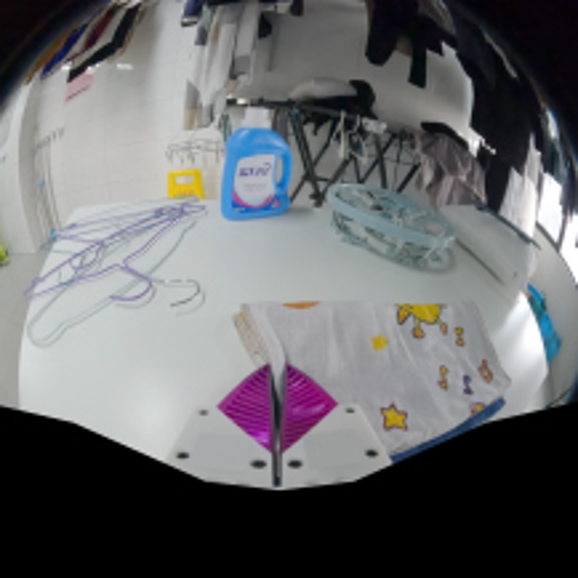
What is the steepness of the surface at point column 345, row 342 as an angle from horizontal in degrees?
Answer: 4°.
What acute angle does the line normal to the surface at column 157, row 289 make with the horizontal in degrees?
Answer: 90°.
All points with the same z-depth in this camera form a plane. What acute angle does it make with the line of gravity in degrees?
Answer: 40°.
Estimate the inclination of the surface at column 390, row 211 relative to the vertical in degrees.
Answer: 82°.
